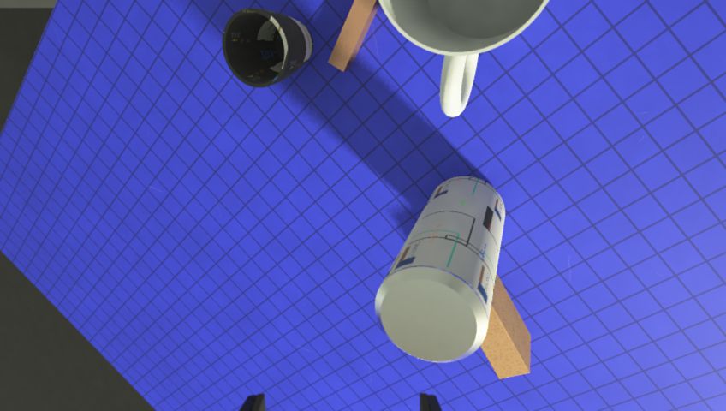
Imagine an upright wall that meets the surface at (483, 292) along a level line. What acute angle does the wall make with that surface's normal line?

Approximately 90°

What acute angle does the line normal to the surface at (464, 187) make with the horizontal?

Approximately 0°

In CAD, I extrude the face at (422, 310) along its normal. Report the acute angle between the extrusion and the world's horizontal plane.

Approximately 90°

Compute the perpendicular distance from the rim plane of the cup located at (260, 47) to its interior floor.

Approximately 4.8 cm

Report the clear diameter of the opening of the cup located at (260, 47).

Approximately 4.1 cm

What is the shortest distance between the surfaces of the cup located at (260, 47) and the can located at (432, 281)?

Approximately 12.0 cm

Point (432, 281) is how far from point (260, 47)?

Approximately 20.7 cm

